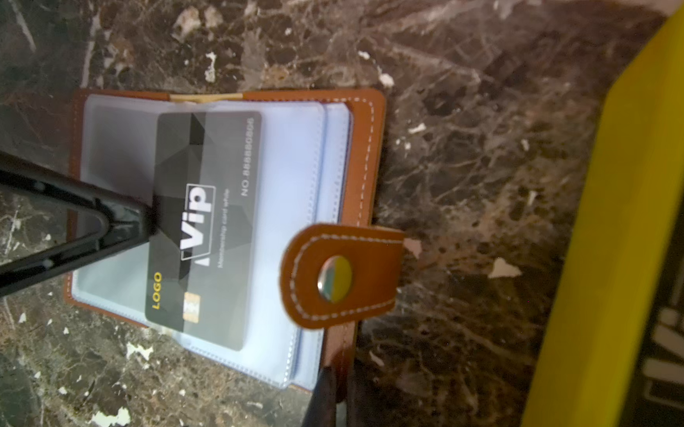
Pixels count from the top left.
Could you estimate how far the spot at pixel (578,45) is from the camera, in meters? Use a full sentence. The spot at pixel (578,45) has a depth from the camera of 0.078 metres.
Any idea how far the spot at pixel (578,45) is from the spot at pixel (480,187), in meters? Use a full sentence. A straight line from the spot at pixel (578,45) to the spot at pixel (480,187) would be 0.045 metres long.
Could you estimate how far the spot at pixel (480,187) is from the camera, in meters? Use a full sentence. The picture puts the spot at pixel (480,187) at a depth of 0.084 metres.
